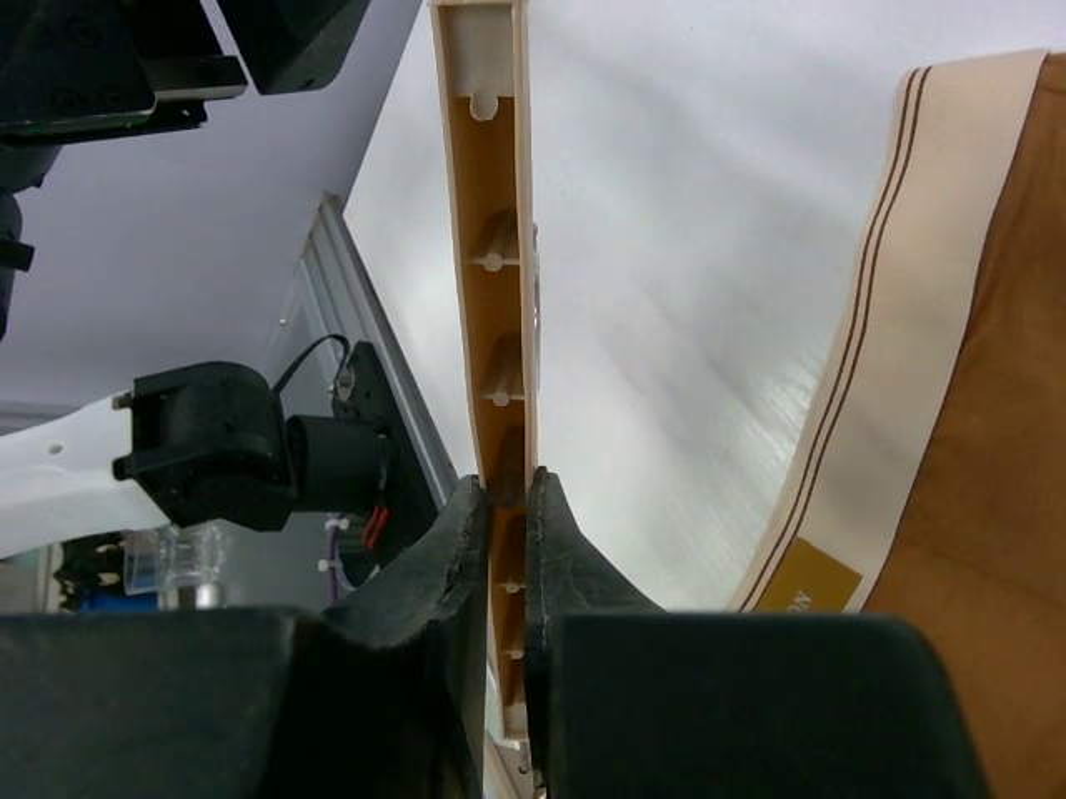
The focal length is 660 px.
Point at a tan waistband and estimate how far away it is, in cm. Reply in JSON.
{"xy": [875, 350], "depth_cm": 19.6}
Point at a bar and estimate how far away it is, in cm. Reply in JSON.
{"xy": [483, 250], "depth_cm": 10.8}
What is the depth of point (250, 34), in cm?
16.3
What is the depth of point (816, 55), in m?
0.220
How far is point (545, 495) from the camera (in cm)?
12.5
